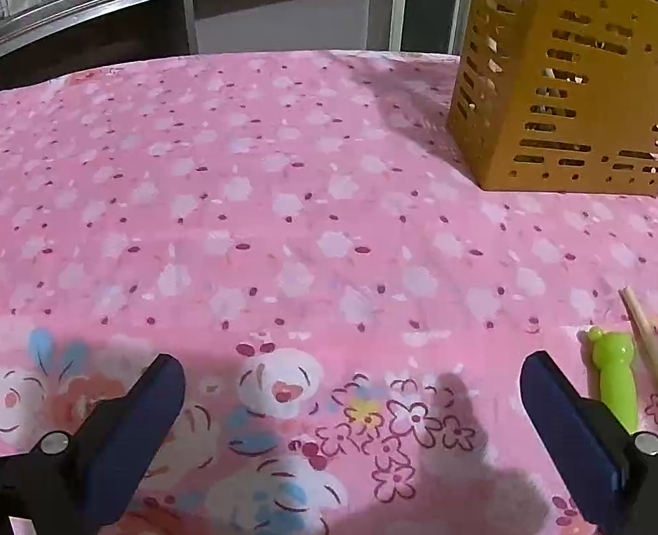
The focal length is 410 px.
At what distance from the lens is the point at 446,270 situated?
17.4 cm

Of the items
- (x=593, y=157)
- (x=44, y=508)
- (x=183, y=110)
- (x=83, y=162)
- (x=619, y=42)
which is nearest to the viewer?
(x=44, y=508)

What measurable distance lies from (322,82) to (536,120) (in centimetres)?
17.0

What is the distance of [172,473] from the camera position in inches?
4.52

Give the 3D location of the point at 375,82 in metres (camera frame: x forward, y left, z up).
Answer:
(0.293, -0.035, 0.142)

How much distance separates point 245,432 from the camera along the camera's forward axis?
0.13 m

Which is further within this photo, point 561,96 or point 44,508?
point 561,96

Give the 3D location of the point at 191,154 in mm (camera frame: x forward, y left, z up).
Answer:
(226, 82, 65)

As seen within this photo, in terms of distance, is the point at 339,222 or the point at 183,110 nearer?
the point at 339,222

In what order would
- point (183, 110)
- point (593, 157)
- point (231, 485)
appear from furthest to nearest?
1. point (183, 110)
2. point (593, 157)
3. point (231, 485)

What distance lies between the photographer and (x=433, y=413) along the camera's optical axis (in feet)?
0.44

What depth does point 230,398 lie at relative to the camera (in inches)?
5.30

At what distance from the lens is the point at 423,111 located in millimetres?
265

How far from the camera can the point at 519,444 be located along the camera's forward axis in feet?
0.40

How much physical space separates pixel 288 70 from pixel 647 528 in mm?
342

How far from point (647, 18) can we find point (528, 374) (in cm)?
18.4

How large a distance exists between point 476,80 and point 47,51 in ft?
2.90

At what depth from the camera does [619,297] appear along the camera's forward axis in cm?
16.4

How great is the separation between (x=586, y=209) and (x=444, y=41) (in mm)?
1261

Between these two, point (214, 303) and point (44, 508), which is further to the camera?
point (214, 303)

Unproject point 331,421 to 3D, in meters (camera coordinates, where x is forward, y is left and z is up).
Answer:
(0.131, 0.000, -0.051)

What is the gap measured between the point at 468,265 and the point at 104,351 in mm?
157

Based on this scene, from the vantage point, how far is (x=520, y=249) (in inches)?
7.22
